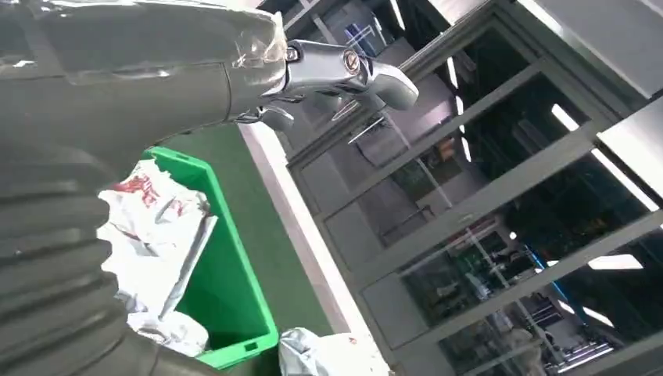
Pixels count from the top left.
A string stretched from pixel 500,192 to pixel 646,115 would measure 79.5cm.
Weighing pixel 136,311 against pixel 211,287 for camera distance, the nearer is pixel 136,311.
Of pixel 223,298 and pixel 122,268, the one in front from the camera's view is pixel 122,268.
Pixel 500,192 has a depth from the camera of 209.3cm.
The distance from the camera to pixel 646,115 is 171.3cm.
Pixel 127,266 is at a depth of 27.6cm.
